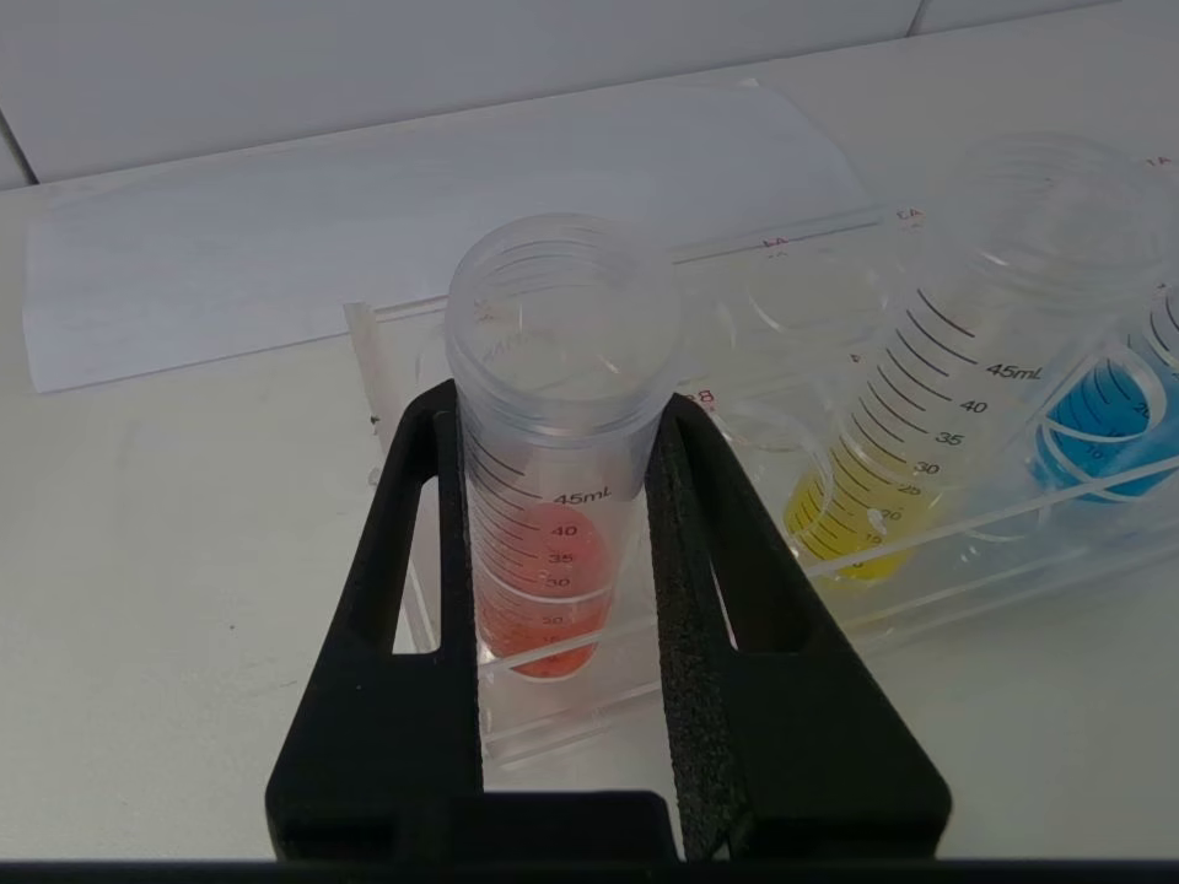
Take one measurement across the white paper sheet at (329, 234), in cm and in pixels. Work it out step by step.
True span ≈ 30.9 cm
Edge pixels: (25, 297), (821, 134)
Span in pixels = sqrt((821 - 25)^2 + (297 - 134)^2) = 813 px
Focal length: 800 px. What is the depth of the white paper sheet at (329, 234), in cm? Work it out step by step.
Depth = focal length * true span / span in pixels = 800 * 30.9 / 813 = 30.4 cm
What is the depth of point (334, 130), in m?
0.332
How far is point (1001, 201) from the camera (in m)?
0.110
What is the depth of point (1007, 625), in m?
0.206
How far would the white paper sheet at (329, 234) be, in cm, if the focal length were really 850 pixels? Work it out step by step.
Depth = focal length * true span / span in pixels = 850 * 30.9 / 813 = 32.3 cm
